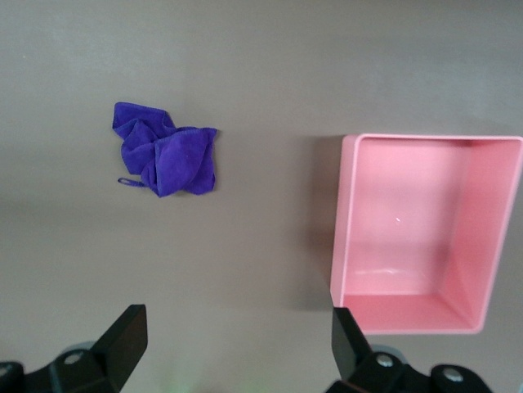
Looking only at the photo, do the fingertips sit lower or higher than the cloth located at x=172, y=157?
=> lower
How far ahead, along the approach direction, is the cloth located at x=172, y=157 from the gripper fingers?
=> around 13.0 inches
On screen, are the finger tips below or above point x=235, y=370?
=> above
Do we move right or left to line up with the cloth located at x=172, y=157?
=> left
